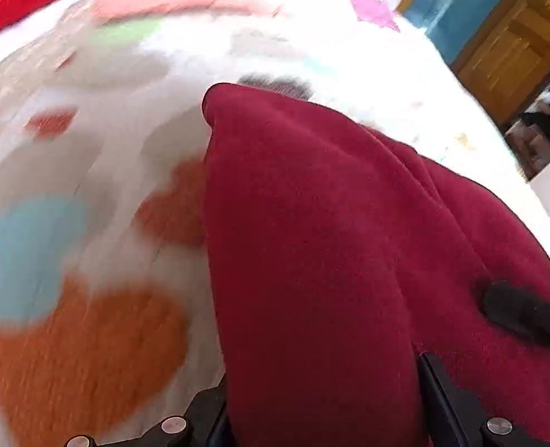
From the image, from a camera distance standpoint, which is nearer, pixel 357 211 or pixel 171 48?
pixel 357 211

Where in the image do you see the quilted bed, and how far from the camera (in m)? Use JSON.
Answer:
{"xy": [61, 149], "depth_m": 0.230}

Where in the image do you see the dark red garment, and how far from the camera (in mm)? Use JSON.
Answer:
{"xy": [339, 271], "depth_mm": 110}

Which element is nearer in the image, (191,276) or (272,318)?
(272,318)

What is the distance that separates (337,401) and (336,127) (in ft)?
0.500

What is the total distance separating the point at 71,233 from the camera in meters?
0.190

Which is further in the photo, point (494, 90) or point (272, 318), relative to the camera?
point (494, 90)

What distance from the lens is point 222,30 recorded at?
407mm

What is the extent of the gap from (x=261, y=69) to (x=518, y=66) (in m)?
2.668

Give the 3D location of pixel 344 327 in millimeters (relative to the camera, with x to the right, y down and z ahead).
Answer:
(20, 31, 97)

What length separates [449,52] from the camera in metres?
2.731

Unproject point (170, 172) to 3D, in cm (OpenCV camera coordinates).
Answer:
(-7.6, -3.8, 23.7)

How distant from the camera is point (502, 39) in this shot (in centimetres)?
212.0

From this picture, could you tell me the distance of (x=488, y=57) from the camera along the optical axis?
2283 millimetres

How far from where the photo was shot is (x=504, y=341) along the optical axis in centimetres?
12.5

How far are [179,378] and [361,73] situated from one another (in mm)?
451

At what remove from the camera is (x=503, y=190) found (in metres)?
0.384

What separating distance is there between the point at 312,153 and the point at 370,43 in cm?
54.0

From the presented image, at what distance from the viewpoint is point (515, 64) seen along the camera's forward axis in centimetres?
199.3
